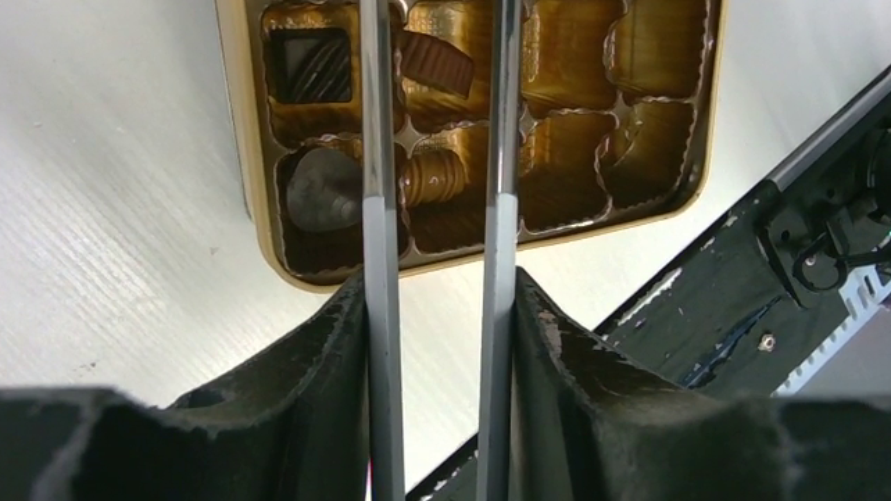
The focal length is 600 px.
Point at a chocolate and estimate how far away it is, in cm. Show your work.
Position in the image: (433, 63)
Endpoints: (426, 83), (442, 40)
Size in the image = sqrt((442 - 426)^2 + (83 - 40)^2) = 46 px
Real size ≈ 1.7 cm
Distance = focal length * real size / size in the image = 600 * 1.7 / 46 = 22.2 cm
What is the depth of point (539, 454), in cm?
8.4
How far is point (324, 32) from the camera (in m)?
0.200
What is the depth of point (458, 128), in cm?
21.5
